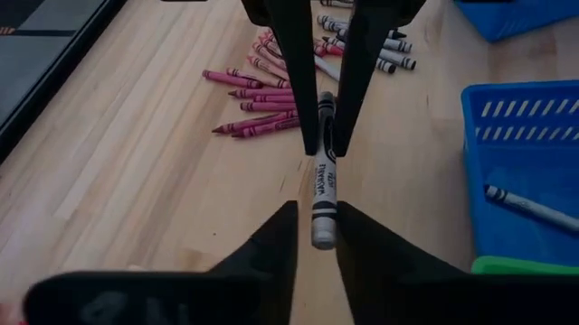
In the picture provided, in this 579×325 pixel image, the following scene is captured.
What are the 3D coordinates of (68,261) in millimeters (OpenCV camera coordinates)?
(-206, 89, 267)

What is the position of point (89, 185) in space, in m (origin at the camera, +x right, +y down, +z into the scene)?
(-0.213, 0.021, 0.306)

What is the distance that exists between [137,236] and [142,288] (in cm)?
26.3

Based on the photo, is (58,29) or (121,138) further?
(58,29)

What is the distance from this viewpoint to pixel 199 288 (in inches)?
1.35

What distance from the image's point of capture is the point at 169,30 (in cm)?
40.9

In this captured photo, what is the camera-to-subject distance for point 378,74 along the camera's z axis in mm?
285

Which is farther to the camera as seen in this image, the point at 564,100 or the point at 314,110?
the point at 564,100

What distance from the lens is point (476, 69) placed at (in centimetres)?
26.2

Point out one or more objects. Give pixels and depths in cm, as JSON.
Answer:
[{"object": "grey crayon", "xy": [529, 206], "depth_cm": 19.2}]

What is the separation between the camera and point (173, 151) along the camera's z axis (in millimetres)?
301

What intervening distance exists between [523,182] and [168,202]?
0.288m

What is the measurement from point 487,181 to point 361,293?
0.185 m

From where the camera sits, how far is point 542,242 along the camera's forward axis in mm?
187

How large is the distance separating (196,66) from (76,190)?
0.192 metres

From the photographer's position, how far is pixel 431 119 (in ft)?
0.817

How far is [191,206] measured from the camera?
0.265 m

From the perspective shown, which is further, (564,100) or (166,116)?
(166,116)
